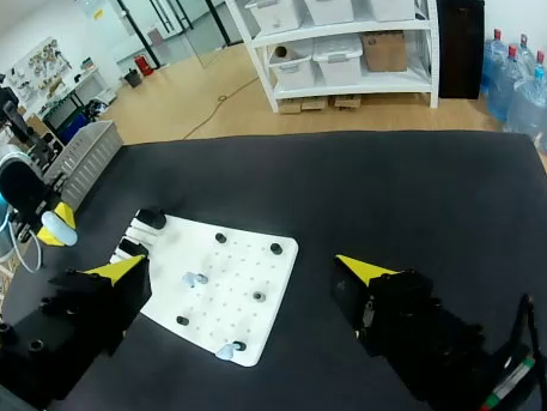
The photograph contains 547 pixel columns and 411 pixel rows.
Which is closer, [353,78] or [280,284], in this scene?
[280,284]

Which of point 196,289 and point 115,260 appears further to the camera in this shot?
point 115,260

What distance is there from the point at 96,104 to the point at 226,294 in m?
4.222

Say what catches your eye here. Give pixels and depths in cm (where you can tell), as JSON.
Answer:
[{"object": "board", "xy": [243, 258], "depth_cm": 30.7}, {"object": "grey box", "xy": [87, 144]}]

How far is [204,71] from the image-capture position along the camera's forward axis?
272.6cm

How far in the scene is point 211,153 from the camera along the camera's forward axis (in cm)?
45.9

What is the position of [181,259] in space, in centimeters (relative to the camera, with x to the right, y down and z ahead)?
(-12.6, 7.8, 33.2)

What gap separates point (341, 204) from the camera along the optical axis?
1.029ft

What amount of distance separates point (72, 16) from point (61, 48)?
0.671 m

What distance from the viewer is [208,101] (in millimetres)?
2194

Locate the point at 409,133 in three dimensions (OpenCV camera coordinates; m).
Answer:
(0.212, -0.102, 0.338)

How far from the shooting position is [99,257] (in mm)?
392

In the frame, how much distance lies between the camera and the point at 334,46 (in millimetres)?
1306

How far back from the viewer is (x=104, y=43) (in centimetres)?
305.9

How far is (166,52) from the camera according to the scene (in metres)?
3.322

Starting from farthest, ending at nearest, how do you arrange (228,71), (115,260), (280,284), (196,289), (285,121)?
(228,71) → (285,121) → (115,260) → (196,289) → (280,284)

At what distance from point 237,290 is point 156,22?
4245 mm

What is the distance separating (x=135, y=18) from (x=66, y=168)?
12.601 ft
